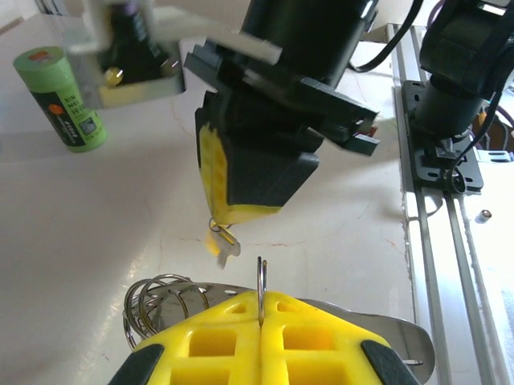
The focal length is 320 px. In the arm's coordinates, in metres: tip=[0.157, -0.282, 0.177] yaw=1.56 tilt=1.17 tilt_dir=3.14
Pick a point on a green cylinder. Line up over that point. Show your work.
Green cylinder: pixel (43, 67)
Going straight down, the gripper lands: below the picture
Error right in the picture ≈ -0.208 m
Error up in the picture ≈ 0.253 m
Picture right, in the arm's axes = (cos(yaw), sin(yaw)) = (cos(1.56), sin(1.56)) = (0.011, 1.000)
Picture up, in the arm's axes = (-sin(yaw), cos(yaw)) = (-1.000, 0.011)
Move = error right · picture right + error up · picture up = -0.208 · (0.011, 1.000) + 0.253 · (-1.000, 0.011) = (-0.255, -0.205) m
New position = tip + move = (0.157, -0.282) + (-0.255, -0.205) = (-0.098, -0.487) m
Distance to move = √((-0.255)² + (-0.205)²) = 0.327 m
Lined up already (within 0.02 m)? 0.327 ≥ 0.02, so no
